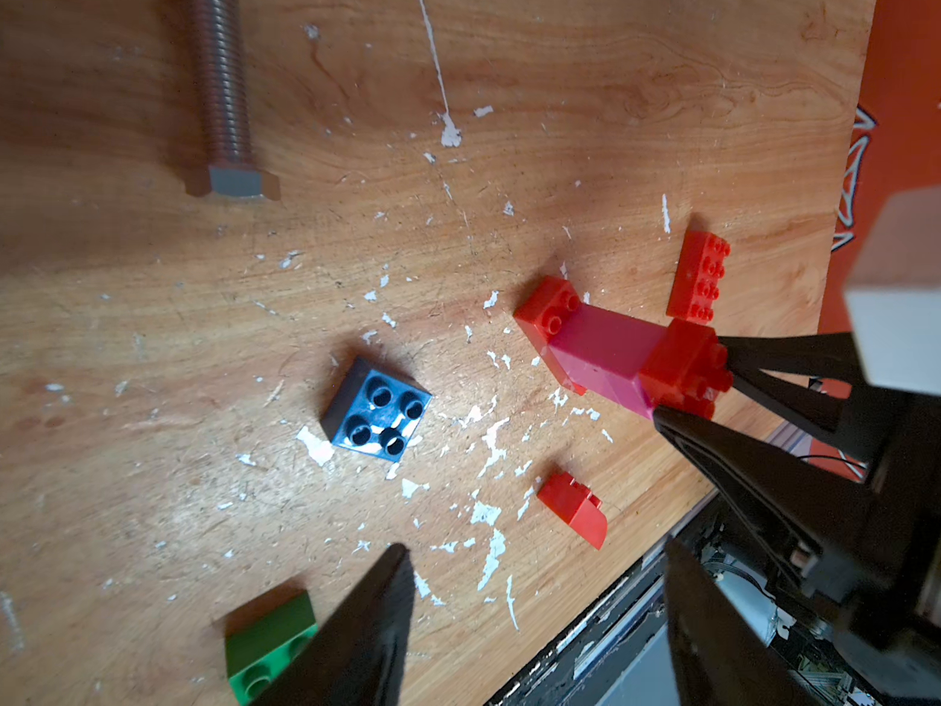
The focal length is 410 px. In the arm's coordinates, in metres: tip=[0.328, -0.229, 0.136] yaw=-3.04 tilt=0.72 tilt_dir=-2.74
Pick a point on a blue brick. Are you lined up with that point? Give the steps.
Blue brick: at (374, 415)
Where the gripper would land if lowered vertically: (378, 412)
Offset right in the picture ≈ -0.001 m
Offset up in the picture ≈ -0.001 m
Picture right, in the arm's axes = (cos(yaw), sin(yaw)) = (cos(-3.04), sin(-3.04)) = (-0.995, -0.101)
Picture up, in the arm's axes = (-sin(yaw), cos(yaw)) = (0.101, -0.995)
Move = offset right * picture right + offset up * picture up = -0.001 * (-0.995, -0.101) + (-0.001) * (0.101, -0.995) = (0.001, 0.001) m
New position = tip + move = (0.328, -0.229) + (0.001, 0.001) = (0.329, -0.228) m
Length of the move = sqrt(0.001^2 + 0.001^2) = 0.001 m
Lined up (within 0.02 m)? 0.001 < 0.02, so yes
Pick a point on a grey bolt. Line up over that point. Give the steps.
Grey bolt: at (233, 179)
Where the gripper would land if lowered vertically: (378, 412)
Offset right in the picture ≈ -0.036 m
Offset up in the picture ≈ 0.083 m
Picture right, in the arm's axes = (cos(yaw), sin(yaw)) = (cos(-3.04), sin(-3.04)) = (-0.995, -0.101)
Picture up, in the arm's axes = (-sin(yaw), cos(yaw)) = (0.101, -0.995)
Move = offset right * picture right + offset up * picture up = -0.036 * (-0.995, -0.101) + 0.083 * (0.101, -0.995) = (0.044, -0.079) m
New position = tip + move = (0.328, -0.229) + (0.044, -0.079) = (0.372, -0.308) m
Length of the move = sqrt(0.044^2 + (-0.079)^2) = 0.090 m
Already lined up (within 0.02 m)? 0.090 >= 0.02, so no
